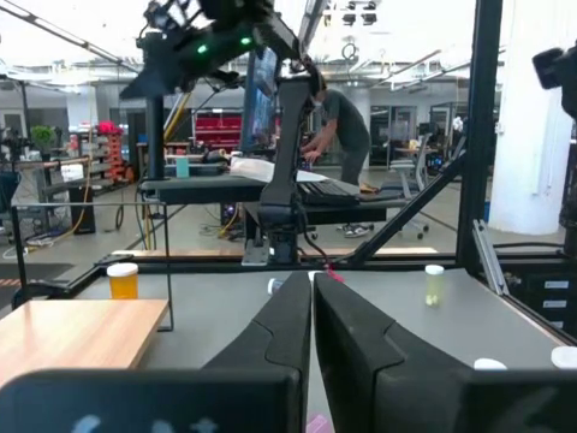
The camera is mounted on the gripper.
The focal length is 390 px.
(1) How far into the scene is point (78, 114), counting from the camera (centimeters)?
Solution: 409.4 centimeters
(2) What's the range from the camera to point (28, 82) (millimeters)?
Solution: 3924 millimeters
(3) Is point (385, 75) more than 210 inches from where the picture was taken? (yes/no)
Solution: No
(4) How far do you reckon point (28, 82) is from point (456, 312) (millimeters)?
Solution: 4688 millimeters
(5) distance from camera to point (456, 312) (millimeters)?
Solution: 645 millimeters
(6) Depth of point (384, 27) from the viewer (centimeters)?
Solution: 393.3 centimeters
